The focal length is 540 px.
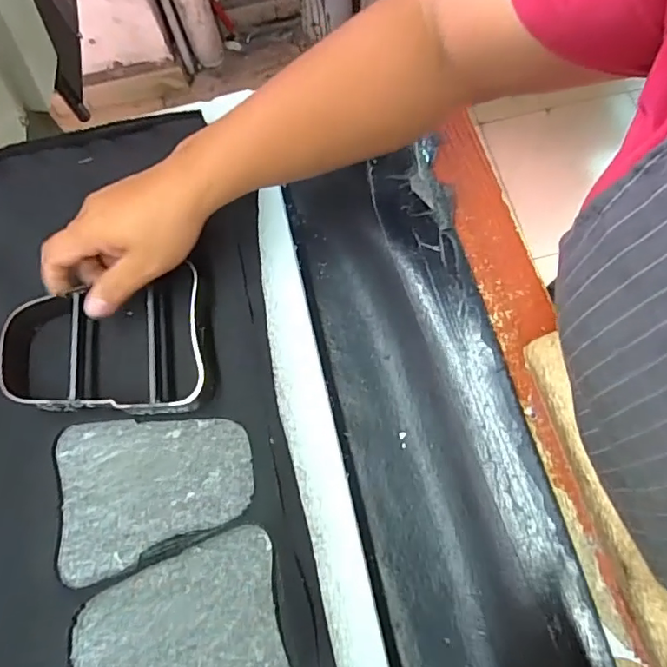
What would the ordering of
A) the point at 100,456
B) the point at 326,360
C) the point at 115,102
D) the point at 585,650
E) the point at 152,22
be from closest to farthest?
the point at 585,650
the point at 100,456
the point at 326,360
the point at 152,22
the point at 115,102

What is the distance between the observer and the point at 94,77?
1.741 metres

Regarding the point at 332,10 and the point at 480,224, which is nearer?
the point at 480,224

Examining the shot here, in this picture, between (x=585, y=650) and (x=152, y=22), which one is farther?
(x=152, y=22)

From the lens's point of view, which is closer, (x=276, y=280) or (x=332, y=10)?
(x=276, y=280)

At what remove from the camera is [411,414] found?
0.432 meters

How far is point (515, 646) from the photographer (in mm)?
366

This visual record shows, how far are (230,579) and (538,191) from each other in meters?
1.399

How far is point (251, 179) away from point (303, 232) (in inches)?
4.51

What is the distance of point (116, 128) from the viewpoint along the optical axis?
1.568 feet

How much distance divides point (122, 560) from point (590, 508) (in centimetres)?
32.7

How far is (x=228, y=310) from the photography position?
0.429 metres

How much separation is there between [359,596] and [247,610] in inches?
3.00

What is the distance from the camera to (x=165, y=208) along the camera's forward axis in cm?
37.4

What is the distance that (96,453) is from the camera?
16.00 inches

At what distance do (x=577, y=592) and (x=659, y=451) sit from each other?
17.7cm

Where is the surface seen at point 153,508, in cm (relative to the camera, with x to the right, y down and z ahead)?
(-12.9, 12.5, 39.2)

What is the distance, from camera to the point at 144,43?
1695 mm

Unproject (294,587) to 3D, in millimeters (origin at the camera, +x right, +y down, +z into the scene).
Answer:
(-25, 165, 357)

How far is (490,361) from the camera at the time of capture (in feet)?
1.363

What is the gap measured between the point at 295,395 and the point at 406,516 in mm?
123

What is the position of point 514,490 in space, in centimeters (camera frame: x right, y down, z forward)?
(13.0, 11.2, 38.9)

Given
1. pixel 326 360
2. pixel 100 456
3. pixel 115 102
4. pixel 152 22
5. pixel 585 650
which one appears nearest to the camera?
pixel 585 650
